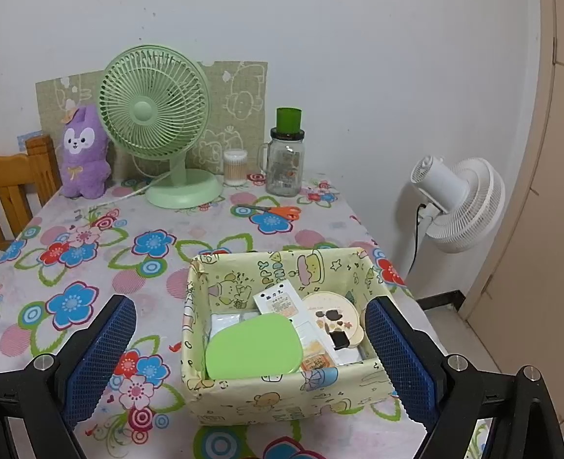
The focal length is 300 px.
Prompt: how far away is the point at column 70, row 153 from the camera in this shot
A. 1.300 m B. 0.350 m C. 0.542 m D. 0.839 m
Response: C

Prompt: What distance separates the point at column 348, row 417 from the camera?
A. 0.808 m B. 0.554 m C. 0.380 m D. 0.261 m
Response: D

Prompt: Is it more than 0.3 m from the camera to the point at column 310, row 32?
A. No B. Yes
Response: B

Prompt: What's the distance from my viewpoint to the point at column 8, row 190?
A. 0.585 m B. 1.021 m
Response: A

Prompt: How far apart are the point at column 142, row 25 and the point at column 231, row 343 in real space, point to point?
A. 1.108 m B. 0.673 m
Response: B

